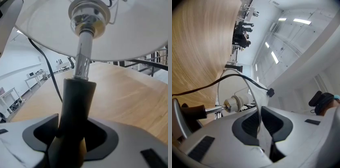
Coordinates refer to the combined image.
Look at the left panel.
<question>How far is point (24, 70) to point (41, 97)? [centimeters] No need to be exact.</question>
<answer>My estimate is 403cm.</answer>
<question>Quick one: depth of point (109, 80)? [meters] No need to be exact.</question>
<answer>Maybe 0.35m.</answer>
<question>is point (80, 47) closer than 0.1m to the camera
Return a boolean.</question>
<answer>True</answer>
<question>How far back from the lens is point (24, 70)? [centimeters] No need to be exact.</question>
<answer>I'd estimate 258cm.</answer>
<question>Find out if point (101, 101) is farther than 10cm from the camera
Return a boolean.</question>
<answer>True</answer>
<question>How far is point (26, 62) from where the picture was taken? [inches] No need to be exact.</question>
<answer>Roughly 109in from the viewpoint.</answer>
